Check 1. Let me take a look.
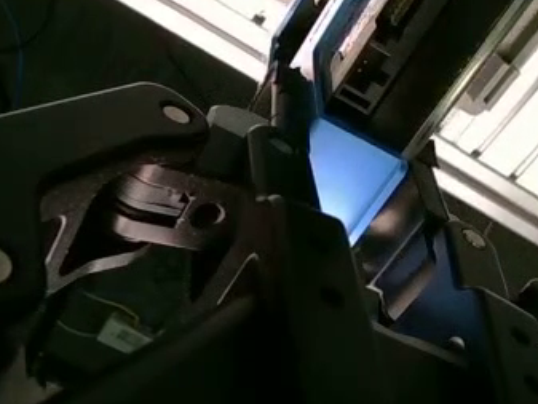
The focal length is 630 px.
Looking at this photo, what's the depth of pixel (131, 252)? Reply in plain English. Its depth is about 10.7cm.
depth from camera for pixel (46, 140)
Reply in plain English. Pixel (46, 140) sits about 8.9cm away.
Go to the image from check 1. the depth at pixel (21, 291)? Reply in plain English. The depth is 6.8cm.
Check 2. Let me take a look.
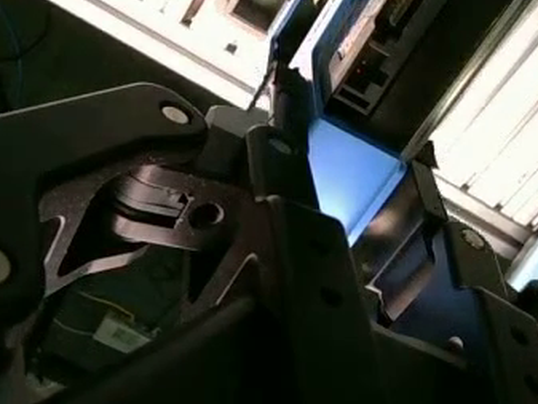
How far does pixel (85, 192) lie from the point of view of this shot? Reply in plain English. Somewhere near 9.3cm.
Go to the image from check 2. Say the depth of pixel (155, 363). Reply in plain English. Roughly 7.1cm from the viewpoint.
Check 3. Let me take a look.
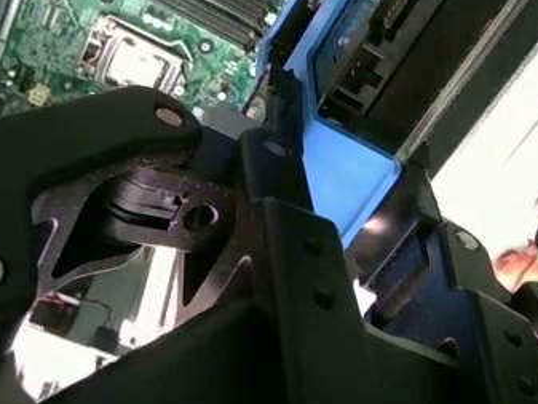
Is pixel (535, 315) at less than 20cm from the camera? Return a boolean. True
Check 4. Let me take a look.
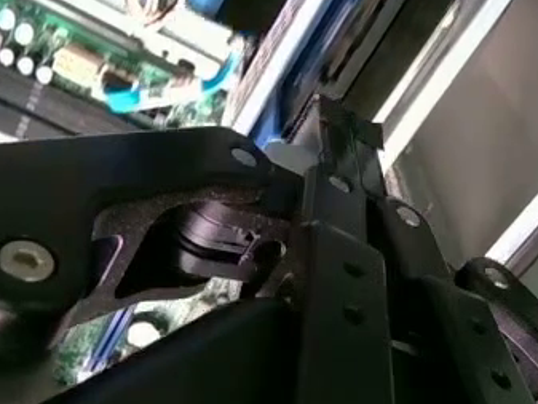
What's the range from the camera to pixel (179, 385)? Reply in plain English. It's 7.1cm away.
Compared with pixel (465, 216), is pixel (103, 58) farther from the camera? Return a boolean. True
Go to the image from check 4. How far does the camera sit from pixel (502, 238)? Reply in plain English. It's about 17.3cm away.
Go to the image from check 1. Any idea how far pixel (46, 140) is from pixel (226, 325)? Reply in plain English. About 3.6cm apart.
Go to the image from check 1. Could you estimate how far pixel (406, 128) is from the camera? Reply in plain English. Somewhere near 13.4cm.
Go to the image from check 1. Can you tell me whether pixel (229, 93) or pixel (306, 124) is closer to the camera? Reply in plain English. Pixel (306, 124) sits closer.
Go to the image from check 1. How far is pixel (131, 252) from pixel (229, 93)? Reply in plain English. I'd say 126.5cm.
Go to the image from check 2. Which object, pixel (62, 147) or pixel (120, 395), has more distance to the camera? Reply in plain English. Pixel (62, 147) is further.
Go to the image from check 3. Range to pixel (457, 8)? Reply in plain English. About 13.4cm from the camera.
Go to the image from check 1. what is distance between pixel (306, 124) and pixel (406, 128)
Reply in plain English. About 2.2cm apart.
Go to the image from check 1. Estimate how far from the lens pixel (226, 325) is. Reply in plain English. Maybe 8.1cm.
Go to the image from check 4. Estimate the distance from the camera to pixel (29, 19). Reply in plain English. I'd estimate 29.6cm.
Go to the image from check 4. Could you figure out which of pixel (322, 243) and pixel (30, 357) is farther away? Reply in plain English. Pixel (322, 243) is farther.
